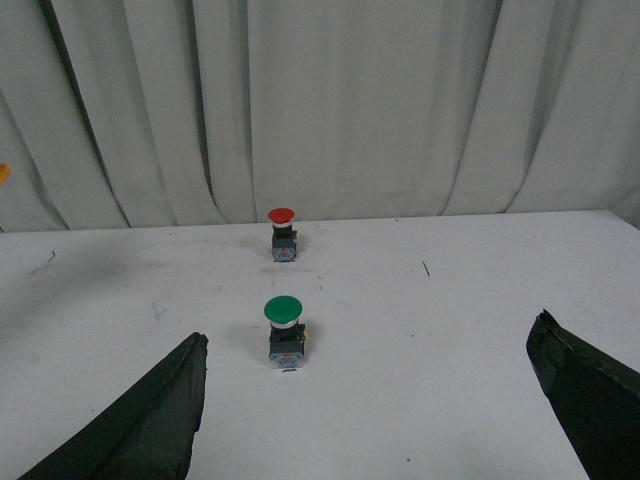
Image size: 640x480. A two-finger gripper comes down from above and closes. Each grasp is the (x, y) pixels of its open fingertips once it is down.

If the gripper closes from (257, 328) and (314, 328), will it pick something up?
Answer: Yes

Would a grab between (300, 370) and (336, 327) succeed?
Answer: No

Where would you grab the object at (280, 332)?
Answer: [[257, 330], [313, 328]]

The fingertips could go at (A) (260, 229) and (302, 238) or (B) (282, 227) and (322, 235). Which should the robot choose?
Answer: A

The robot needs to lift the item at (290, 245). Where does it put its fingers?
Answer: [[263, 233], [302, 230]]

